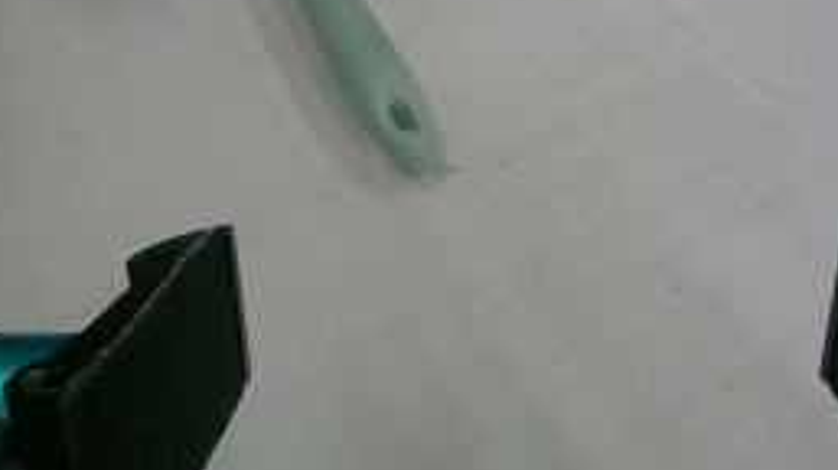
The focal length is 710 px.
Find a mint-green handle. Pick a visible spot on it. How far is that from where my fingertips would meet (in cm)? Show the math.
Where the fingertips would meet: at (515, 275), depth ~ 11.2 cm
Mint-green handle: at (386, 96), depth ~ 23.6 cm
Ahead = object depth - fingertip depth = 23.6 - 11.2 = 12.4 cm
Right of the fingertips ~ -3.3 cm
Down from the fingertips ~ -5.2 cm
Straight-line distance = sqrt(ahead**2 + right**2 + down**2) = sqrt(12.4**2 + (-3.3)**2 + (-5.2)**2) = 13.8 cm
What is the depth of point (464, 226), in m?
0.226
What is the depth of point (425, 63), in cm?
27.0
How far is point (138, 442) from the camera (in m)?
0.072
